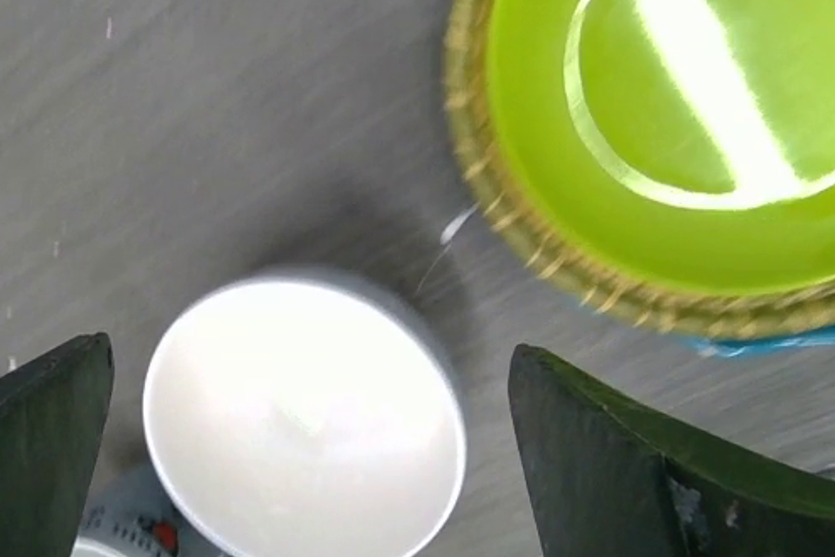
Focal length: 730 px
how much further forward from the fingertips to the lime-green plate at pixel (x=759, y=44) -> around 4.4 in
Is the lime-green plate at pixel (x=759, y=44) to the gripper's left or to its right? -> right
